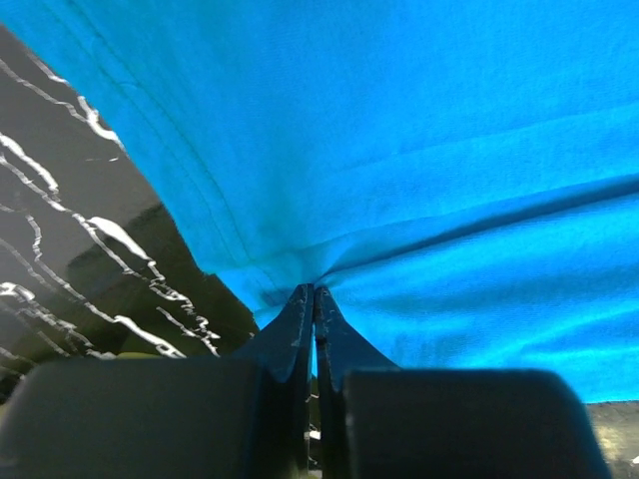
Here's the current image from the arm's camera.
Give the depth of the blue cloth @ x=420, y=151 relative to the camera. (in cm) Round it.
=> 11 cm
The surface at x=93, y=104 vs the surface at x=586, y=365: is the first one nearer the camera?
=> yes
How far is the blue cloth @ x=420, y=151 away from the surface at x=203, y=103, in cm? Round it.
=> 7 cm
From this vantage point, how far off is the surface at x=279, y=278, in cm? Round it.
=> 15 cm
